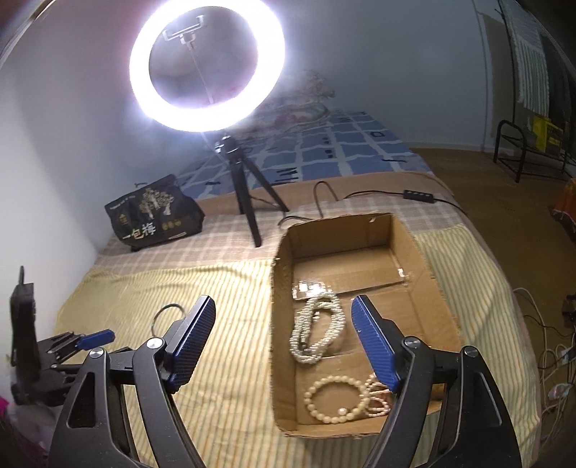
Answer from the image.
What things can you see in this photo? Ring light, tripod, box, bracelets, dark pouch, cables, bed, black gripper
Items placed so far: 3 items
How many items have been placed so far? So far, 3 items have been placed.
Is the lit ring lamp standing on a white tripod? No, the tripod is black.
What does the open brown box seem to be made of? It seems to be made of cardboard.
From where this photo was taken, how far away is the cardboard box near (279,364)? 186 millimeters
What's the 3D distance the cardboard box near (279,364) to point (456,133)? 1977 millimeters
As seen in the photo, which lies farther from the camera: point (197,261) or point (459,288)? point (197,261)
